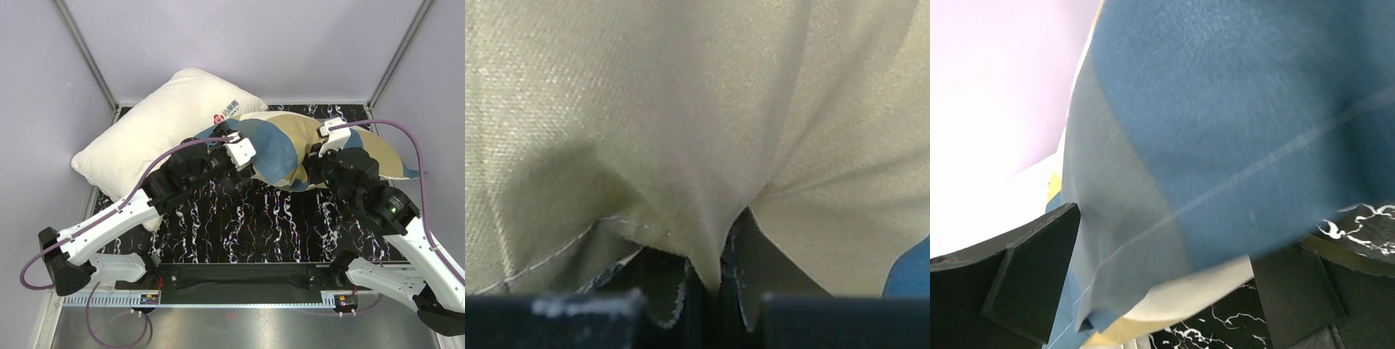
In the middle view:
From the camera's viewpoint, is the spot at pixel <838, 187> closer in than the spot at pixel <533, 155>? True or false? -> False
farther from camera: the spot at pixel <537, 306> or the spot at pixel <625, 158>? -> The spot at pixel <625, 158>
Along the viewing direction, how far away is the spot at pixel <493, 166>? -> 81 millimeters
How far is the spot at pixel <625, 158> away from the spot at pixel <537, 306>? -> 54 millimeters
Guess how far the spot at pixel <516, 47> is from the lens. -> 80 millimeters
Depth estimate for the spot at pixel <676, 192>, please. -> 96 millimeters
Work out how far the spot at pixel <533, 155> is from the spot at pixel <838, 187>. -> 99 millimeters
